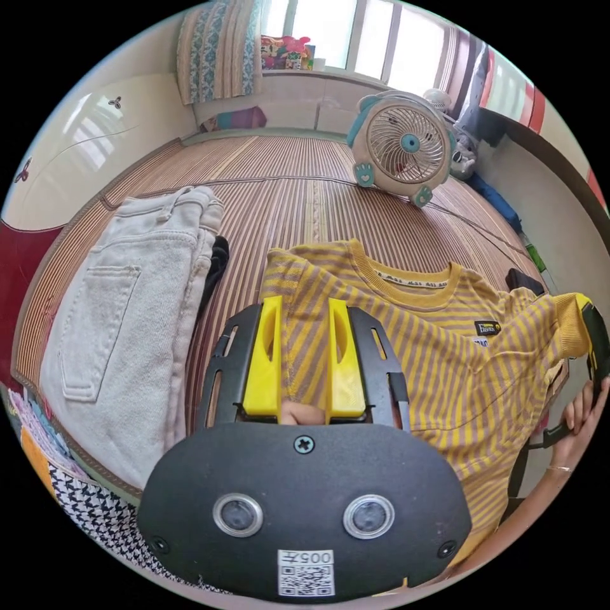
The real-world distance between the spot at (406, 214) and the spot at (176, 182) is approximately 26.0 in.
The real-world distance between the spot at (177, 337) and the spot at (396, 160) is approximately 21.0 in.
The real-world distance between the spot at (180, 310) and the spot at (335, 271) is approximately 7.1 in.
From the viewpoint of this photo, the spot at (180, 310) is 4.8 in away.
